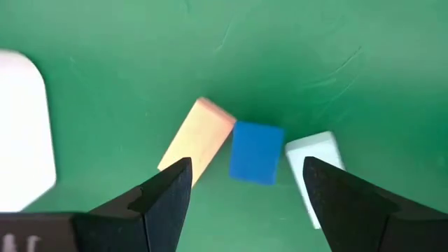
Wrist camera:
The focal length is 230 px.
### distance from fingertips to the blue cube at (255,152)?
3.0 cm

